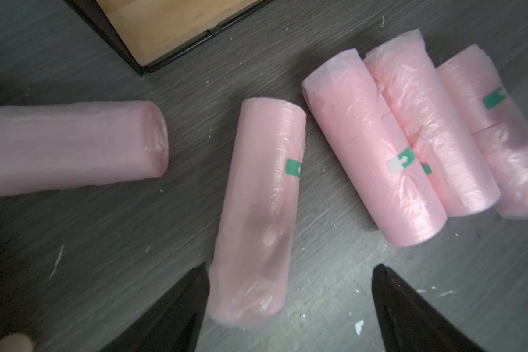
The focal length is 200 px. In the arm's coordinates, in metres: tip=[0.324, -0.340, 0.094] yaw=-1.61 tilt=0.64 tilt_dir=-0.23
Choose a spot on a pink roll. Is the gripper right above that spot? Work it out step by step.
Pink roll: at (361, 129)
Going straight down, the gripper lands at: (278, 258)
Gap right in the image ≈ 0.057 m
Gap up in the image ≈ 0.079 m
Image right, in the arm's axes = (cos(yaw), sin(yaw)) = (cos(-1.61), sin(-1.61)) = (-0.039, -0.999)
Image up, in the arm's axes = (-sin(yaw), cos(yaw)) = (0.999, -0.039)
Move = gap right × image right + gap up × image up = 0.057 × (-0.039, -0.999) + 0.079 × (0.999, -0.039) = (0.077, -0.060) m
New position = tip + move = (0.324, -0.340) + (0.077, -0.060) = (0.401, -0.400) m
Length of the move = √(0.077² + (-0.060)²) = 0.098 m
Lined up (within 0.02 m)? 0.098 ≥ 0.02, so no
